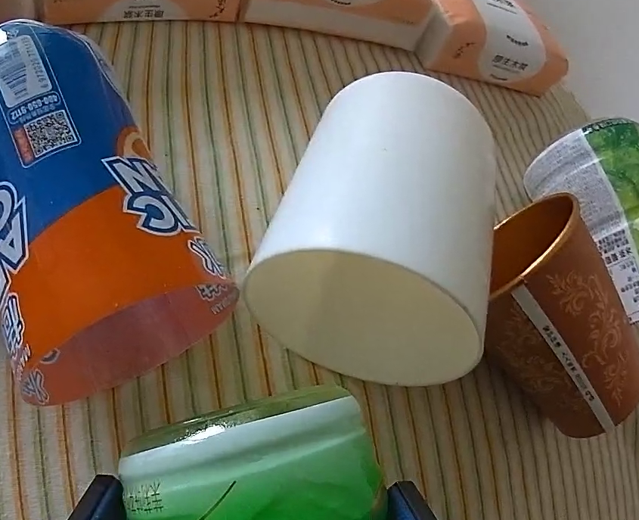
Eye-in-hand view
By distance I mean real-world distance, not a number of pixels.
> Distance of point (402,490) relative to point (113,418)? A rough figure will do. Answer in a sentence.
That's roughly 9 centimeters.
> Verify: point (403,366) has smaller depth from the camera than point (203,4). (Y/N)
Y
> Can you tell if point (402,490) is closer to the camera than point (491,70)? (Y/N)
Y
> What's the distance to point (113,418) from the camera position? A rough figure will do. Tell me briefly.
13 centimeters.
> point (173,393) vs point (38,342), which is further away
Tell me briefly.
Point (173,393), by depth.
